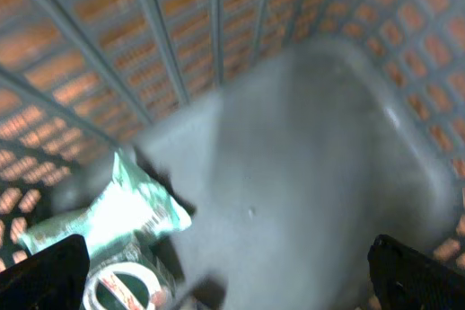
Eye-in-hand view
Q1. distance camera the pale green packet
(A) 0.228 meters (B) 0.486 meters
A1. A

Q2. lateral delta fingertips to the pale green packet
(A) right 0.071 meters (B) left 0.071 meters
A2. B

